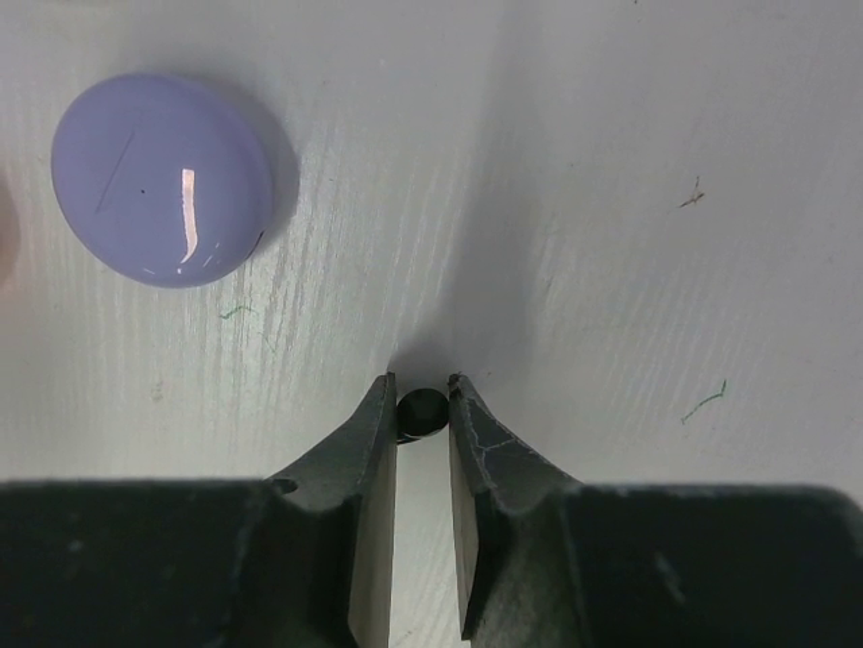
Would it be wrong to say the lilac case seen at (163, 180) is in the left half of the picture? No.
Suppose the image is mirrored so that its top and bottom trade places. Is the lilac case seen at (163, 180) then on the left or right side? Left.
